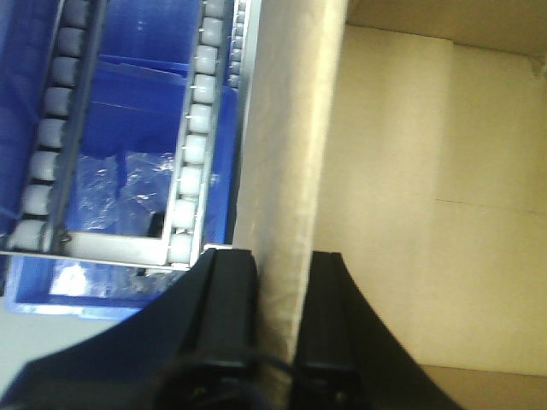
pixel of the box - (291, 128)
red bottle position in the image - Red bottle not found.
